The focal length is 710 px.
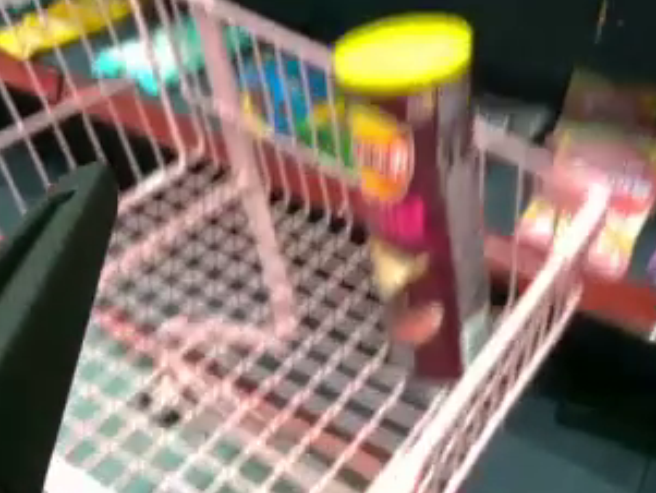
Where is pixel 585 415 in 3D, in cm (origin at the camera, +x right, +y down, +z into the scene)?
(34.6, 22.5, 94.8)

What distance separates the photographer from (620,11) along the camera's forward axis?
79.0 centimetres

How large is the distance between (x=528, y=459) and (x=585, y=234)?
62.1 centimetres

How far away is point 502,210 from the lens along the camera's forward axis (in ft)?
2.336

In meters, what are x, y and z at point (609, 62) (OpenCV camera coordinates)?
(0.337, -0.221, 0.828)

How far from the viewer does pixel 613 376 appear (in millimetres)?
972

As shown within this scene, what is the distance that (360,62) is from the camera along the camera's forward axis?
13.27 inches

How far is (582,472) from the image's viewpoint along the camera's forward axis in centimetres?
92.2

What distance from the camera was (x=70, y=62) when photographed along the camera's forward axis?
3.215 feet

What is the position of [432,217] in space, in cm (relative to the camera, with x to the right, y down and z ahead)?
(5.4, -1.5, 35.8)

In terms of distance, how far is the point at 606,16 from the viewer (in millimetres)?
800

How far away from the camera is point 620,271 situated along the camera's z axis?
25.34 inches

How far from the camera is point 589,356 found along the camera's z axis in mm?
993

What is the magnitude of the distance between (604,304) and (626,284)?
0.029 m

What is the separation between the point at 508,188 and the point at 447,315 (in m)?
0.377

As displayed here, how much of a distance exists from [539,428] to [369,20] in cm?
60.4

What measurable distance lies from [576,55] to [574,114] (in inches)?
2.83
